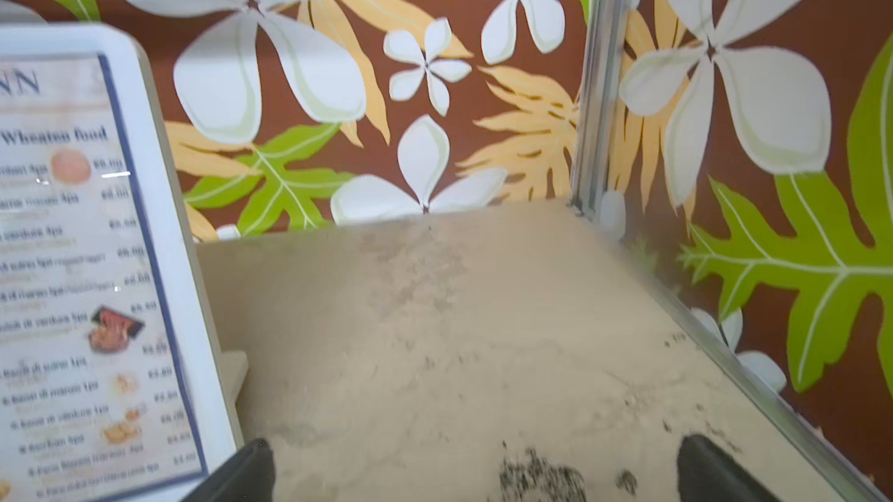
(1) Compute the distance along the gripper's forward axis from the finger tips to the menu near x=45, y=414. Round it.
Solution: 0.07 metres
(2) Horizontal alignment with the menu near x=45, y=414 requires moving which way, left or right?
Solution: left
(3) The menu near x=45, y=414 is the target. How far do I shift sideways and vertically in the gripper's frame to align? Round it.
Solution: 0.20 metres left, then 0.07 metres down
